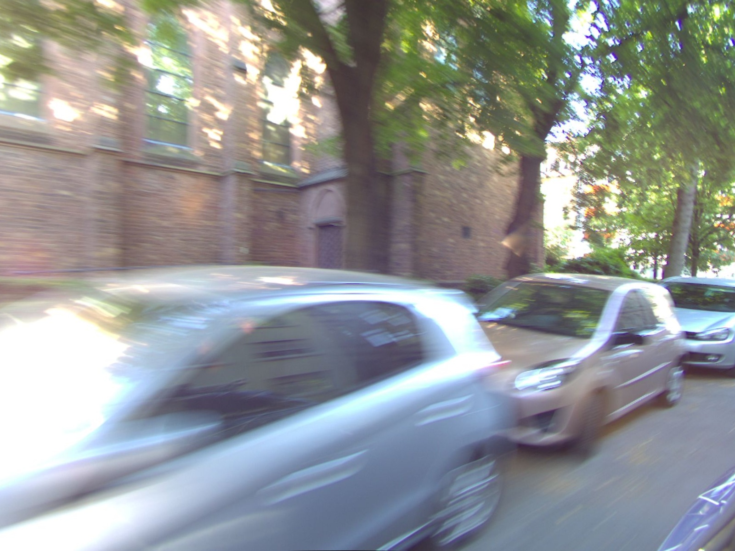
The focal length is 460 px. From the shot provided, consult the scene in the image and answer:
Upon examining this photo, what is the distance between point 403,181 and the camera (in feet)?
57.4

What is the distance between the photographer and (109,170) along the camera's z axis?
1447cm

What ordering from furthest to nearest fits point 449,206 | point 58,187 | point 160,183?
point 449,206 → point 160,183 → point 58,187

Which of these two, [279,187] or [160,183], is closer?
[160,183]

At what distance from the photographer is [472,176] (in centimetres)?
2166

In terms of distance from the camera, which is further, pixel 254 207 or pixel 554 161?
pixel 254 207

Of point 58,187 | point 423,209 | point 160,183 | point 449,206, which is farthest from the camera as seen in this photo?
point 449,206

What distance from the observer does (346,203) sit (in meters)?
8.56

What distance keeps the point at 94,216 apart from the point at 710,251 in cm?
3832

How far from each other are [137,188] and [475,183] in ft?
48.1

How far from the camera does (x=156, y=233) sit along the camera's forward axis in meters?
16.7

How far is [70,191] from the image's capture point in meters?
14.7

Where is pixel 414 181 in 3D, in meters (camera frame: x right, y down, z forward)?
(1.76, -3.40, 17.19)

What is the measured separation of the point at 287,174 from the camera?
2051cm

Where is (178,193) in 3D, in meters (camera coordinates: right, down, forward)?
(-7.25, -3.04, 17.18)

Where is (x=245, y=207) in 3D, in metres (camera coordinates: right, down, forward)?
(-4.84, -2.58, 17.77)

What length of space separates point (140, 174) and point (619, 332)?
16.5m

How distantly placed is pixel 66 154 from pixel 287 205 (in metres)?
8.68

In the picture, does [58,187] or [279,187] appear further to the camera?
[279,187]

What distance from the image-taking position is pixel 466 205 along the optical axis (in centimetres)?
2143

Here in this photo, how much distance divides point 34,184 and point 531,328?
52.2ft

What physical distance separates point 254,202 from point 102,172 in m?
6.27

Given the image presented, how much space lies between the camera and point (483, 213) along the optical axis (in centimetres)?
2233
